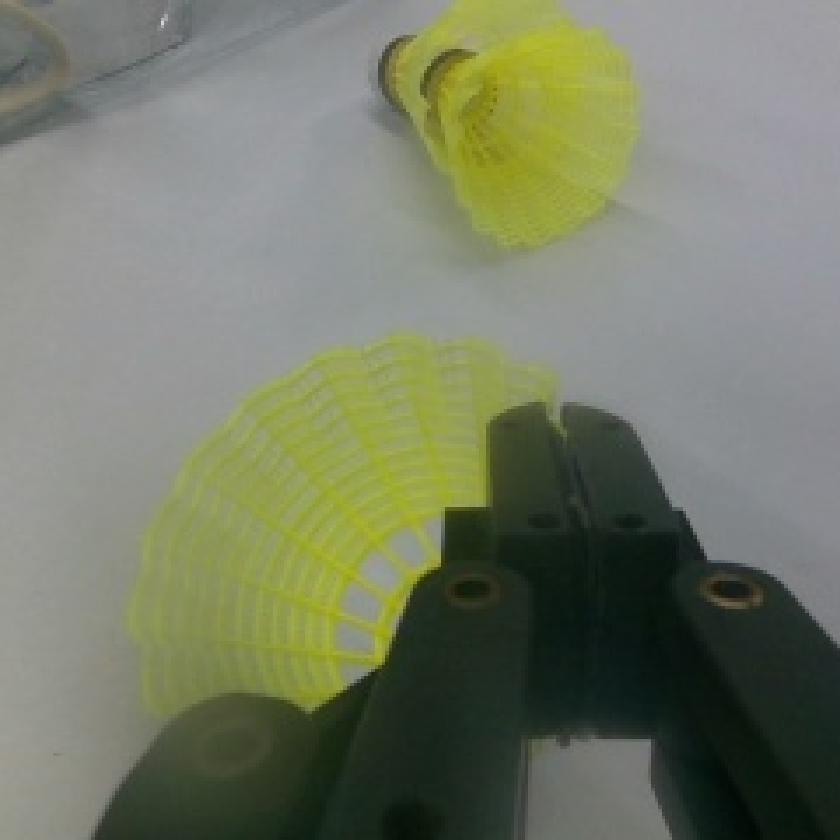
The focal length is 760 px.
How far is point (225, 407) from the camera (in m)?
0.210
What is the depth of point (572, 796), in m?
0.145
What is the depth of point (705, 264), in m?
0.234
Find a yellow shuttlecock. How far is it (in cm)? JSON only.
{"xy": [509, 82], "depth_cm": 25.0}
